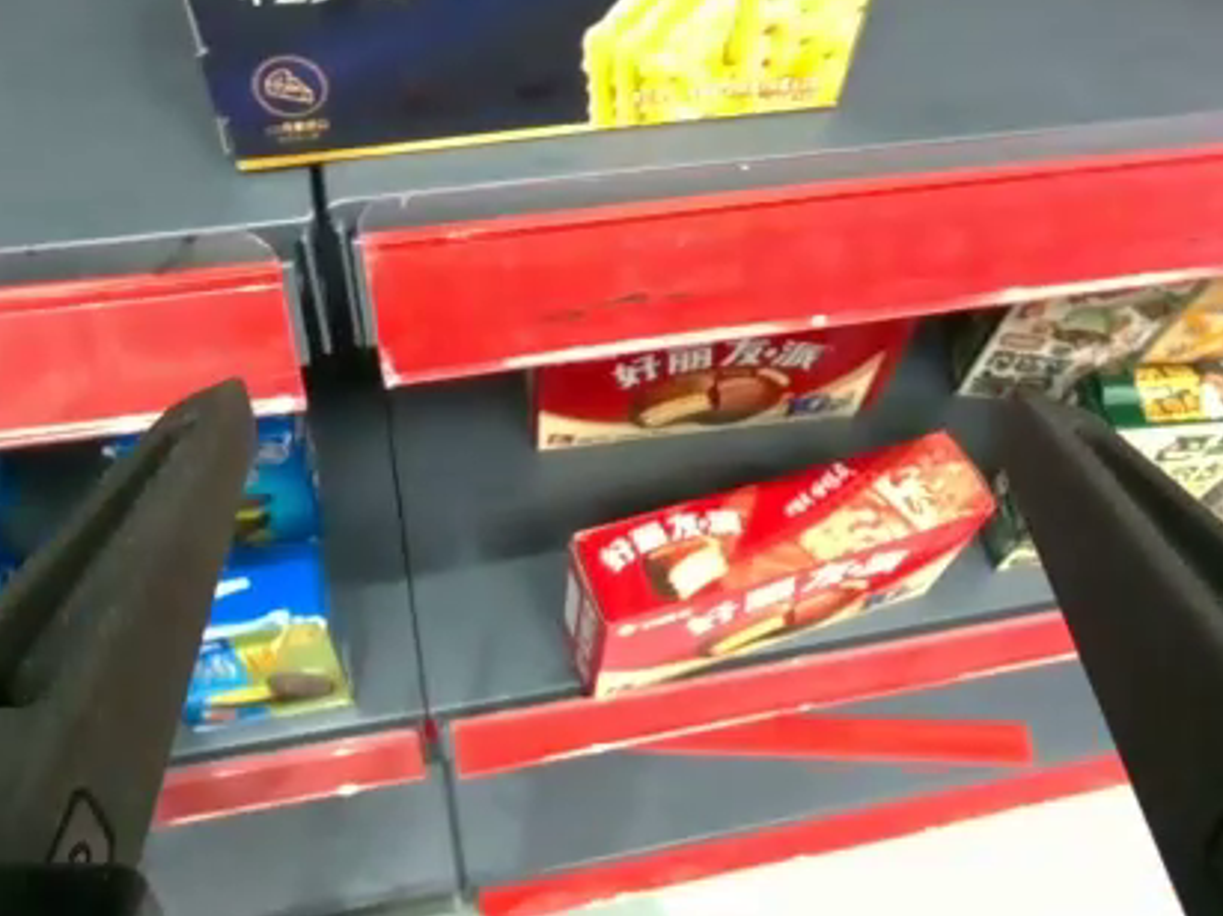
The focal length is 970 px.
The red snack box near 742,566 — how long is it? around 0.248 m
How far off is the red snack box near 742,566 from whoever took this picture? Maybe 0.513 m.
